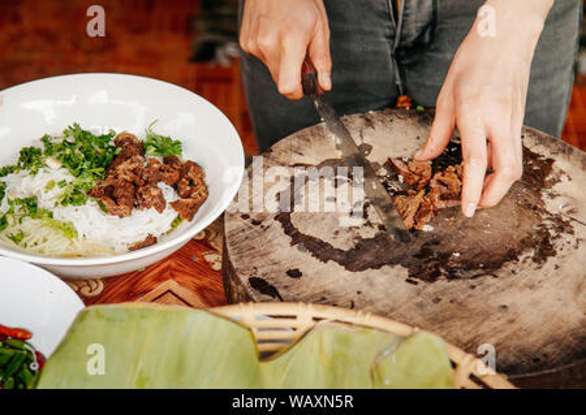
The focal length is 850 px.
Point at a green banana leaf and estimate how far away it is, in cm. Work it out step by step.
Pixel: (233, 355)
Edge pixels: (57, 348), (448, 363)
Size in pixels = sqrt((448 - 57)^2 + (363 - 348)^2) = 391 px
Actual size: about 32.9 cm
Distance from the camera = focal length * actual size / size in pixels = 850 * 32.9 / 391 = 71.5 cm
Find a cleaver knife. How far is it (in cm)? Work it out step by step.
Pixel: (354, 156)
Edge pixels: (304, 61), (405, 241)
Size in pixels = sqrt((405 - 304)^2 + (241 - 61)^2) = 206 px
Actual size: about 23.0 cm
Distance from the camera = focal length * actual size / size in pixels = 850 * 23.0 / 206 = 94.9 cm
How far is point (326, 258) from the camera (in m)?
0.886
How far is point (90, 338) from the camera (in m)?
0.703
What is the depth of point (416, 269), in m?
0.877
